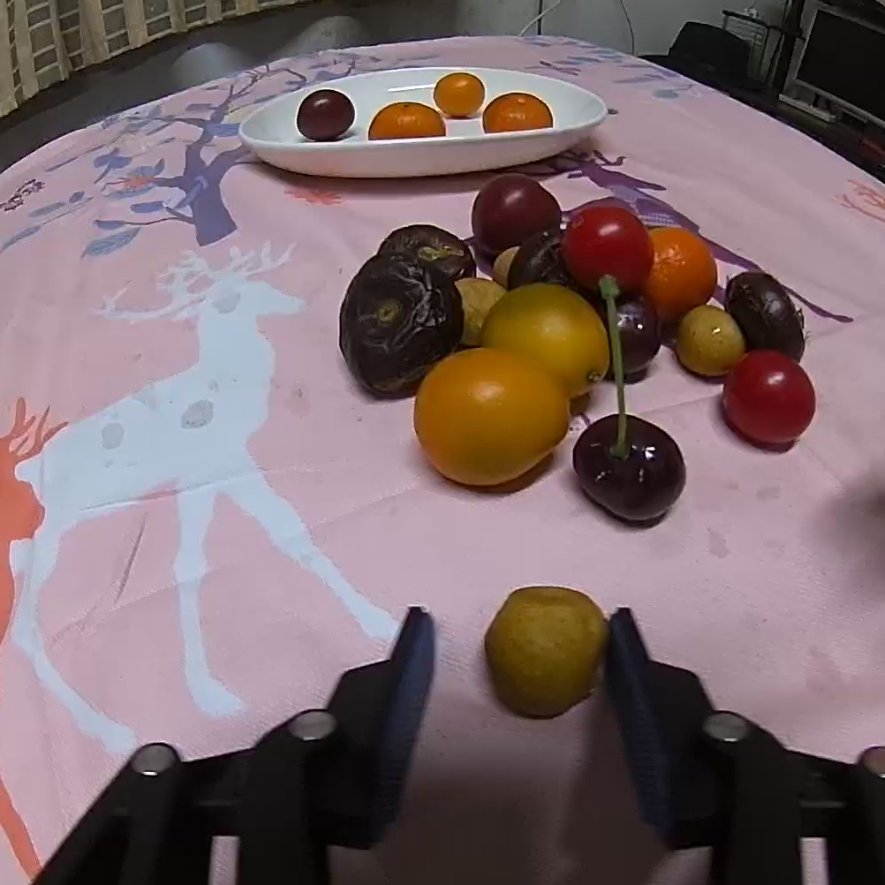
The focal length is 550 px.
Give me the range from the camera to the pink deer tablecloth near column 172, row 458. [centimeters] 15.1 centimeters
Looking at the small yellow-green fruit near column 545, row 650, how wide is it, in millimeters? 25 millimeters
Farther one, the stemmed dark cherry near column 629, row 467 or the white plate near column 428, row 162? the white plate
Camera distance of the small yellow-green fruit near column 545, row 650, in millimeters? 106 millimeters
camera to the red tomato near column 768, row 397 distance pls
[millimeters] 157 millimeters
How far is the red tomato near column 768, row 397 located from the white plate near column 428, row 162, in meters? 0.209 meters
